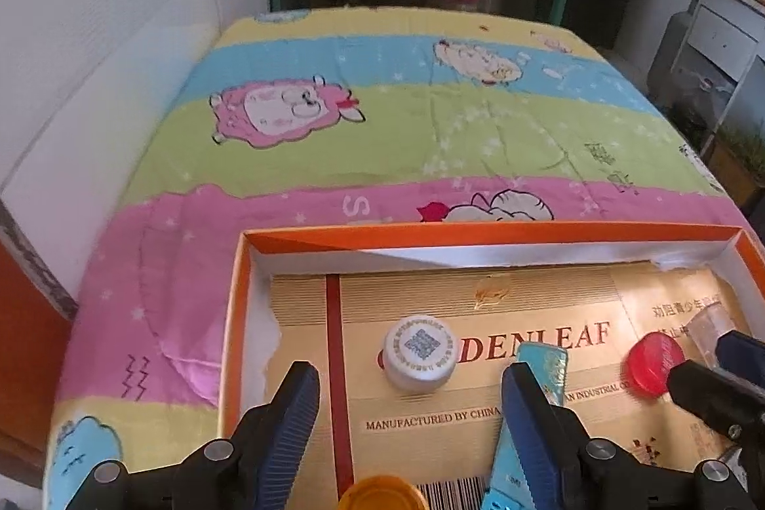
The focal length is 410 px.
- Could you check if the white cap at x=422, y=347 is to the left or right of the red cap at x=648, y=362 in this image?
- Left.
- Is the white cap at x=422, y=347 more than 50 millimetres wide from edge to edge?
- No.
